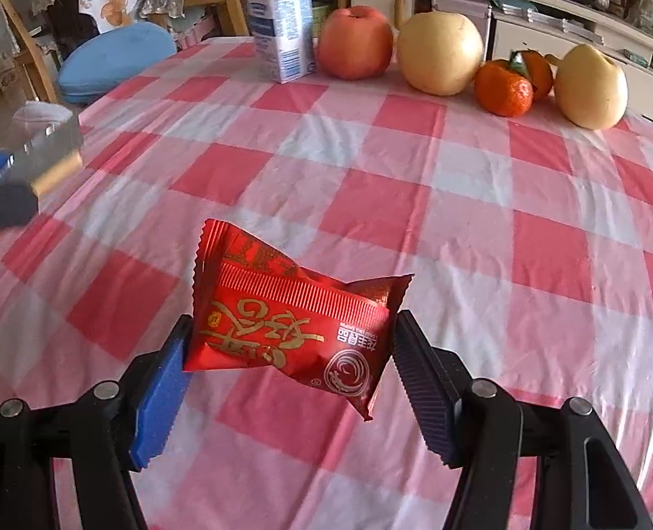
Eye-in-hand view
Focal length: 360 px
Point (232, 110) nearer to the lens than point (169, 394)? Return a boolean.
False
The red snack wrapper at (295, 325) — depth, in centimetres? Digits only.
10.4
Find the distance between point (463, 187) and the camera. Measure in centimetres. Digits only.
21.1
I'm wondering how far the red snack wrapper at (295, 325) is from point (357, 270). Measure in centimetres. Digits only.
8.0
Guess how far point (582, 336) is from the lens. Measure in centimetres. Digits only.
14.7
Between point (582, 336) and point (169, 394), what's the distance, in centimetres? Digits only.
18.6
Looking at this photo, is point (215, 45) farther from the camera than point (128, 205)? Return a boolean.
True
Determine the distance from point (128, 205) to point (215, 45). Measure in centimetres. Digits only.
32.3
